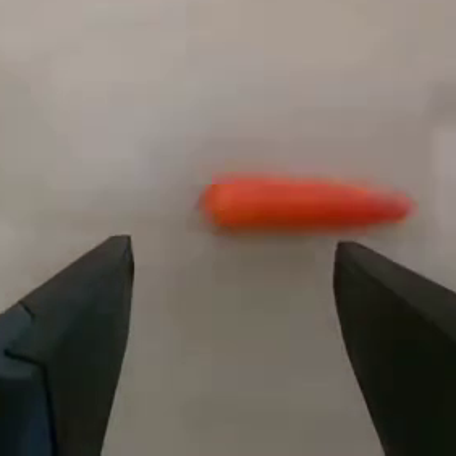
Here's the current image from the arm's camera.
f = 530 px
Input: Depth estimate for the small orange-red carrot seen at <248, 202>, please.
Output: 13.9 centimetres
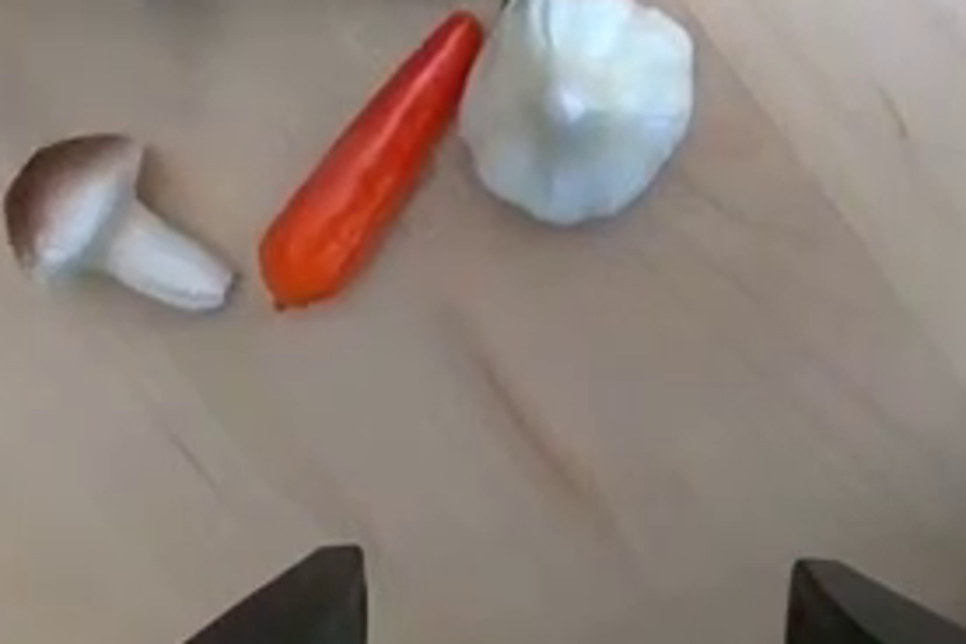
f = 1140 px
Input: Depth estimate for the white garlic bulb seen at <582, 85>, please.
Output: 15.8 centimetres
